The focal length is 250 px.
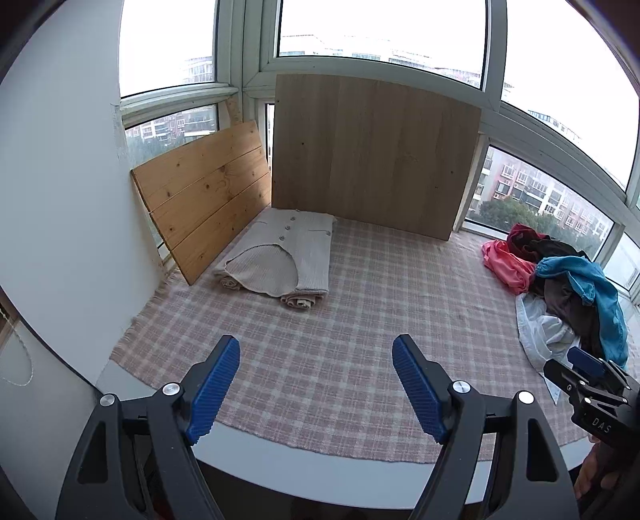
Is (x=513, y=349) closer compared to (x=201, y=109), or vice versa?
(x=513, y=349)

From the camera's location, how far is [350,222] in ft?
2.428

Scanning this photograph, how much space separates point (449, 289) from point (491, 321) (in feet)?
0.464

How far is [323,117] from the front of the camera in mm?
599

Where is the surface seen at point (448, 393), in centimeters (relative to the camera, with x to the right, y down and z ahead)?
(4.6, 4.3, 7.0)

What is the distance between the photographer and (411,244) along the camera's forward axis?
674 millimetres

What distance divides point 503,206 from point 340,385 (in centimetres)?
83.9

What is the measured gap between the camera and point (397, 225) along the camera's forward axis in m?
0.748

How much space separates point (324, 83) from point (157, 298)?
2.282ft

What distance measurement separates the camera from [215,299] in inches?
19.17

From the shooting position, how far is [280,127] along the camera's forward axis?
641mm

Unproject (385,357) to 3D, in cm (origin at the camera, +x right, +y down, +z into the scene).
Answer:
(12.0, 15.4, 40.8)

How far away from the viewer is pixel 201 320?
44.4cm

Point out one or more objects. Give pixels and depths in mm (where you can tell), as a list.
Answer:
- larger plain board (372, 156): 637 mm
- white wall (60, 180)
- slatted pine board (204, 200)
- folded beige knit cardigan (280, 260): 523 mm
- checked cloth (340, 320): 471 mm

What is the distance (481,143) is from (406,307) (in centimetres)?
56.6

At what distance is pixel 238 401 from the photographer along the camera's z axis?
0.340 meters
